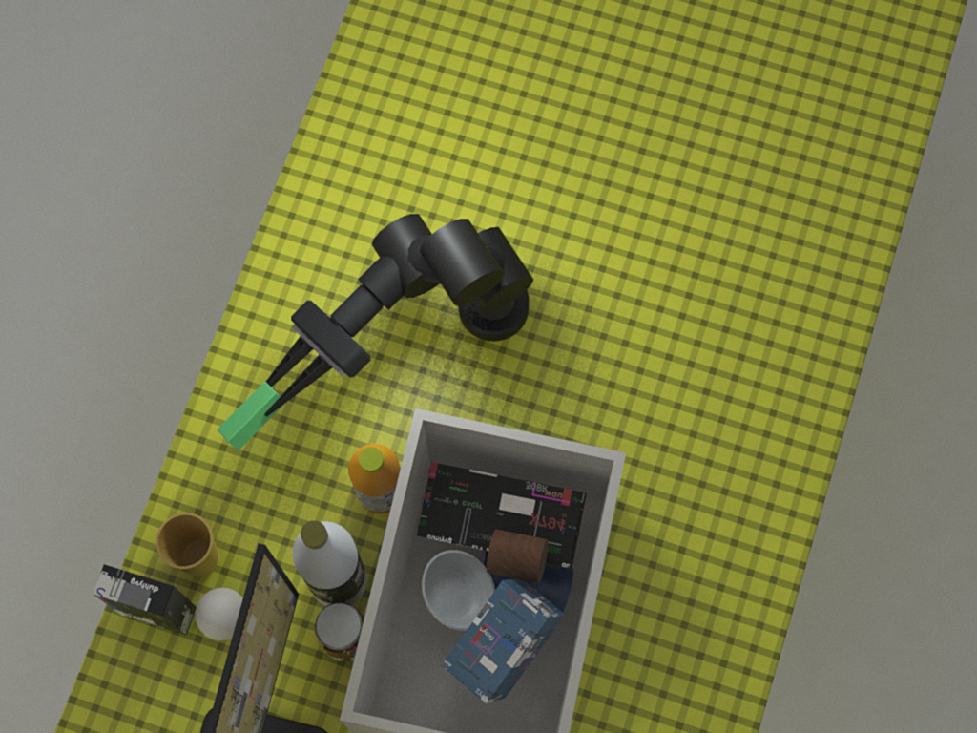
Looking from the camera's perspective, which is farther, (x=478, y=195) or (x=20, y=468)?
(x=20, y=468)

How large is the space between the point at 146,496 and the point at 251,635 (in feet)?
4.00

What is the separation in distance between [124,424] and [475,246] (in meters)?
1.22

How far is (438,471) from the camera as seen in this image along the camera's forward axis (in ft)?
6.96

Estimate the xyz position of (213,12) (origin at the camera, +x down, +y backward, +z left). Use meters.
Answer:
(-0.688, -3.313, 0.536)

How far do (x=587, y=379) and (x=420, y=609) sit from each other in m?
0.38

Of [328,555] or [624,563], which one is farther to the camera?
[624,563]

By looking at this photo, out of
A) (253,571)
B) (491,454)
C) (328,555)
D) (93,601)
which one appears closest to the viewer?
(253,571)

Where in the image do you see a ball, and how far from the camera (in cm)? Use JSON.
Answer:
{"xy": [218, 613], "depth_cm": 214.5}

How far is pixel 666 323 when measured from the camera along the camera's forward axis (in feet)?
7.62

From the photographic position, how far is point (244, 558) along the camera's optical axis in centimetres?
223.2

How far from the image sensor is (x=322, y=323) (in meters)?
2.15

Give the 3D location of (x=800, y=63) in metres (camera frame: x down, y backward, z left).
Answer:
(-0.434, -2.437, -0.446)

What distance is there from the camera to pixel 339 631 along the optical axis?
2.10 meters

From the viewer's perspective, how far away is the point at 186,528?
218.4 centimetres

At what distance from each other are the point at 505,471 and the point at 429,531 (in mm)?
157

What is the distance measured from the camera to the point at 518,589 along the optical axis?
79.84 inches

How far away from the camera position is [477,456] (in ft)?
7.13
